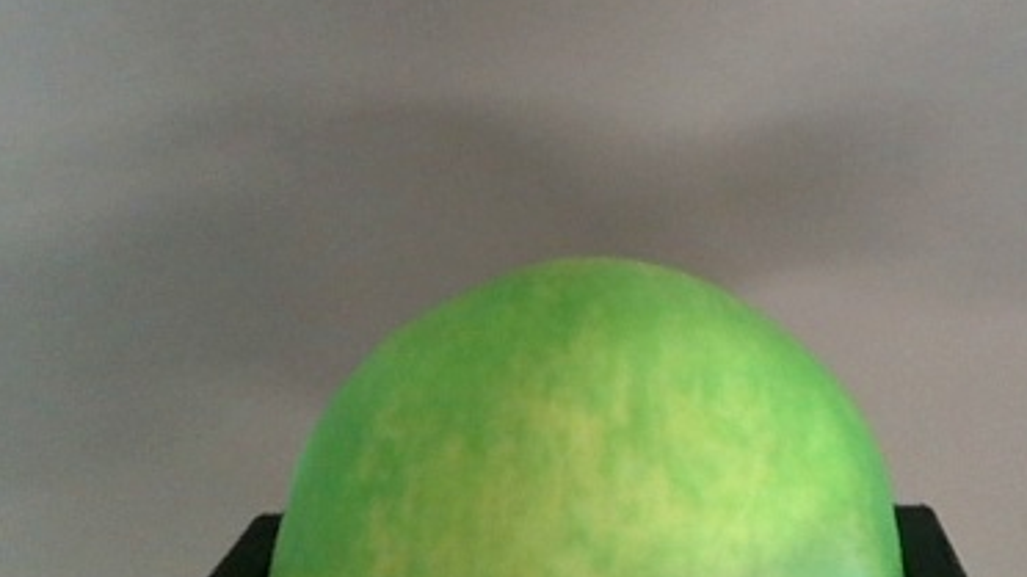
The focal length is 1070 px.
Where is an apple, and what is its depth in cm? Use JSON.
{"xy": [589, 545], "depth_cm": 10.6}
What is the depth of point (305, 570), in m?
0.115
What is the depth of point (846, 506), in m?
0.121
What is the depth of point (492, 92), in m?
0.222
